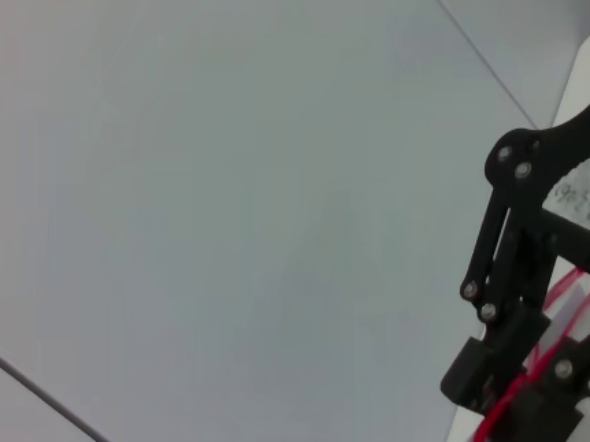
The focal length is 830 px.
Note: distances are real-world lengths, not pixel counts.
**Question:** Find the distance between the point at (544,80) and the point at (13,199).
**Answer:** 45.3 cm

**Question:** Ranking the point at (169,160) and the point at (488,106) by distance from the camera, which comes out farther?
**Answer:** the point at (488,106)

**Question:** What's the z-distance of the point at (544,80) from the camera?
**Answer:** 66.1 cm

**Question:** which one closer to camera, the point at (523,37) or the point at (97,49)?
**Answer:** the point at (97,49)

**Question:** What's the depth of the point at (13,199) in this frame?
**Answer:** 34.8 cm

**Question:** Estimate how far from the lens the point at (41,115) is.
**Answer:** 36.2 cm

